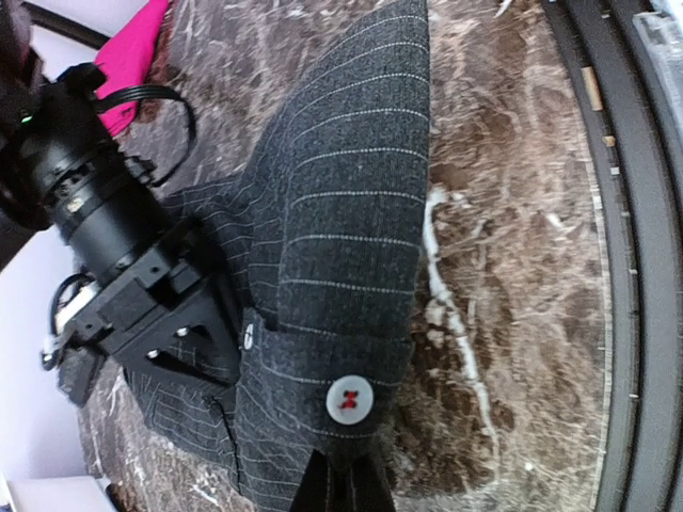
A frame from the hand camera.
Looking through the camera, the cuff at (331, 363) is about 83 mm away.
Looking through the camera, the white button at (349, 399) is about 80 mm away.
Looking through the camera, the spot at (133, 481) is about 369 mm away.
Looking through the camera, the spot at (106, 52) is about 525 mm away.
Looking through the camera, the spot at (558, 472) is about 146 mm away.
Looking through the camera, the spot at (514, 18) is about 181 mm away.
